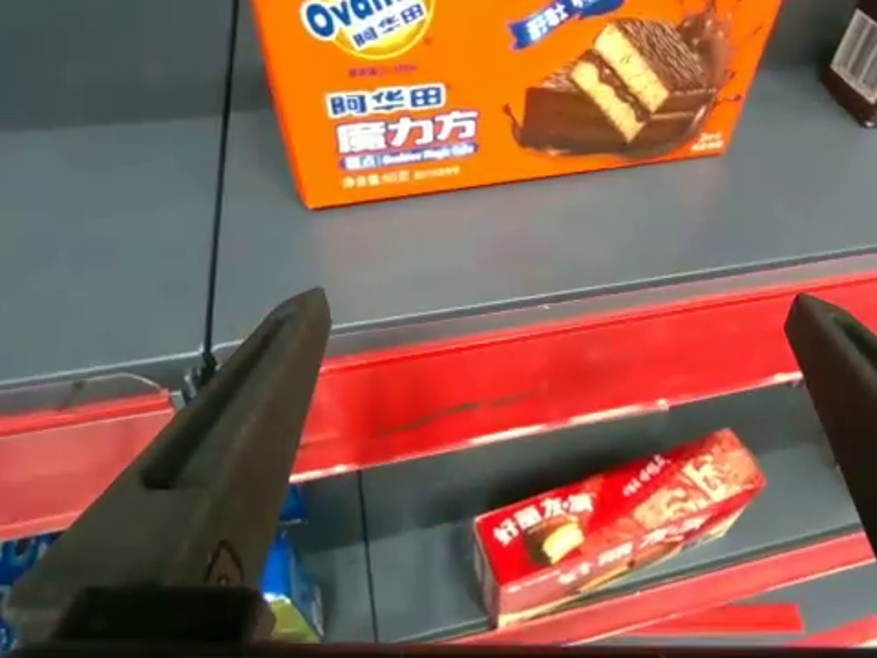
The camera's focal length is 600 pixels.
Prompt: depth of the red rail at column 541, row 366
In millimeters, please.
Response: I'd say 208 millimeters.

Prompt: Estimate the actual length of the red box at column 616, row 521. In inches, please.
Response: That's around 9.4 inches.

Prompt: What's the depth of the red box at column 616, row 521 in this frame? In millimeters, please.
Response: Approximately 470 millimeters.

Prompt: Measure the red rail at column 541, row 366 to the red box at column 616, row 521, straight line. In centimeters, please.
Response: I'd say 30.5 centimeters.

